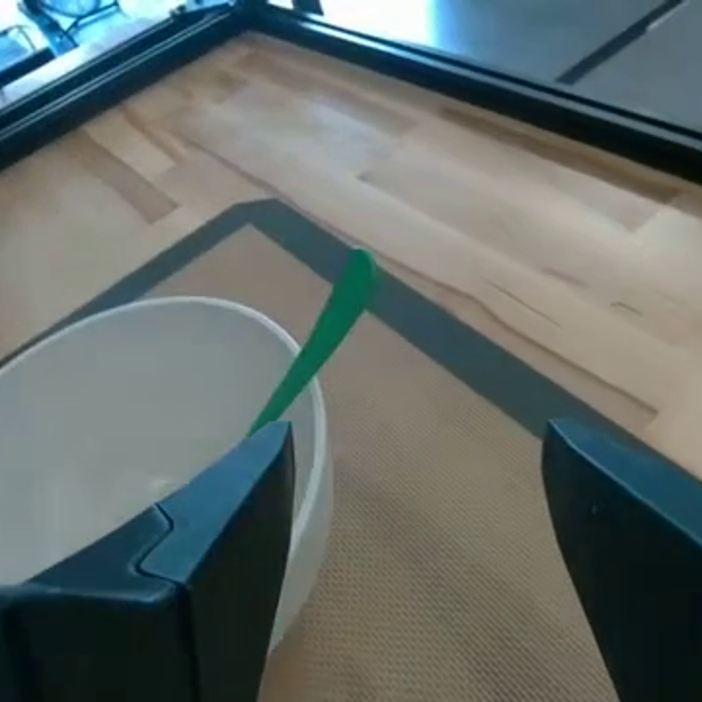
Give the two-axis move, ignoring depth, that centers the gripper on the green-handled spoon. left: 1.5 centimeters; up: 0.8 centimeters
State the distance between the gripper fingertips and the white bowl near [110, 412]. 17.7 centimeters
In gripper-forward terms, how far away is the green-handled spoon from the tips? 8.0 centimeters
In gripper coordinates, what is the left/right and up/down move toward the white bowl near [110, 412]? left: 11.3 centimeters; down: 5.5 centimeters
